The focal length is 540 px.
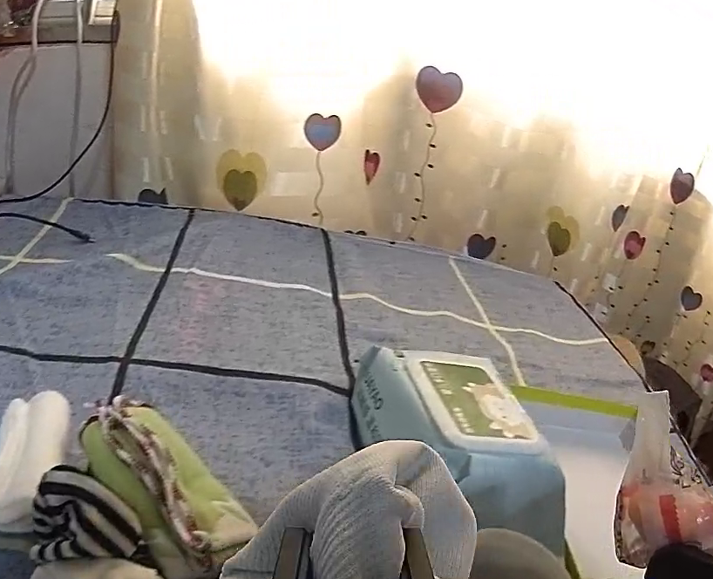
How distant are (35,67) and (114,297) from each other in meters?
0.446

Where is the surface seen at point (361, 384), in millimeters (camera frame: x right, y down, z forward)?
(3, 64, 361)

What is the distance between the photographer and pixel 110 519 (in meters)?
0.185

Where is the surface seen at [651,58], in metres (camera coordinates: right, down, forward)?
(0.444, -0.382, 0.687)

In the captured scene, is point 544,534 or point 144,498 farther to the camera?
point 544,534

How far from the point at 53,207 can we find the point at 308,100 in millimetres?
323

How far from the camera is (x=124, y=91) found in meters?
0.551

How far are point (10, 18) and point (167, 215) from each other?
392 mm

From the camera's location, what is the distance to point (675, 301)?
91.2 cm

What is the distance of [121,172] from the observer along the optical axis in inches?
23.59

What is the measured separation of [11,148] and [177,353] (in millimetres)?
533

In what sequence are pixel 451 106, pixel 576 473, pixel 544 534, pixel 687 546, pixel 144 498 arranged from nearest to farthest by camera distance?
pixel 687 546, pixel 144 498, pixel 544 534, pixel 576 473, pixel 451 106

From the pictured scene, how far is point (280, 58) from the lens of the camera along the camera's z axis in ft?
1.983

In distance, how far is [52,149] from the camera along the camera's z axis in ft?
2.187

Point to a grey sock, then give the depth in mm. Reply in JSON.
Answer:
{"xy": [381, 521], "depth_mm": 95}

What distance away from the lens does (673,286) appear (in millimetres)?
896

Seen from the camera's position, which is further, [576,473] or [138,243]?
[138,243]

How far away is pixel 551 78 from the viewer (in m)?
0.682
